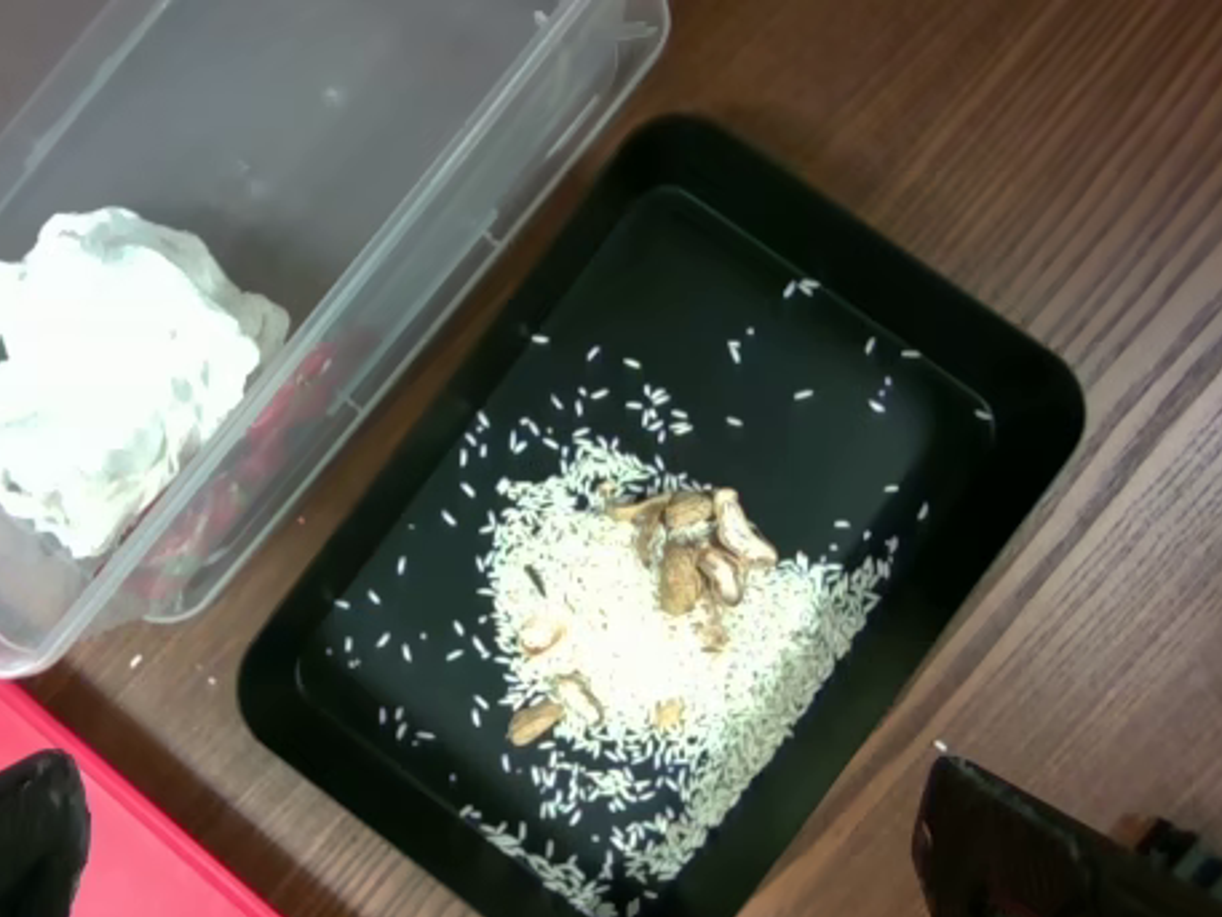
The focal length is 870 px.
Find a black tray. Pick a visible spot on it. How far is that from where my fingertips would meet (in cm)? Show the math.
Where the fingertips would meet: pixel (498, 798), depth: about 9.5 cm
Black tray: pixel (701, 228), depth: about 33.7 cm
Forward = object depth - fingertip depth = 33.7 - 9.5 = 24.2 cm
Right of the fingertips: about 7.9 cm
Down from the fingertips: about -13.2 cm
Distance = sqrt(forward^2 + right^2 + down^2) = sqrt(24.2^2 + 7.9^2 + (-13.2)^2) = 28.7 cm
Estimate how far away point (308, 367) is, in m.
0.26
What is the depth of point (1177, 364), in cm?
32.7
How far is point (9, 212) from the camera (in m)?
0.35
